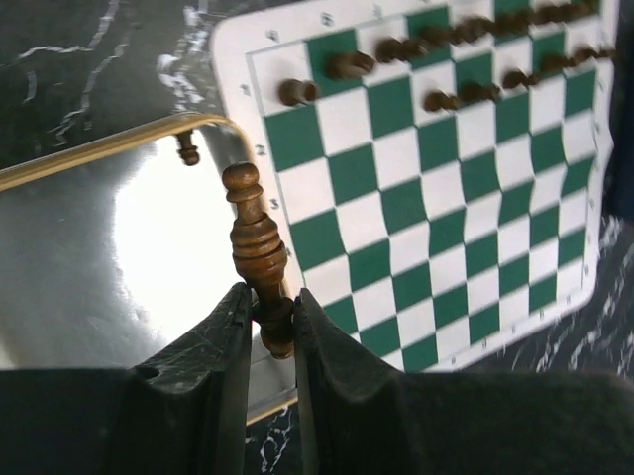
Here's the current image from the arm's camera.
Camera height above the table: 26.2cm
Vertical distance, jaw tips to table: 13.5cm
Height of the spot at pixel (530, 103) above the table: 0.0cm
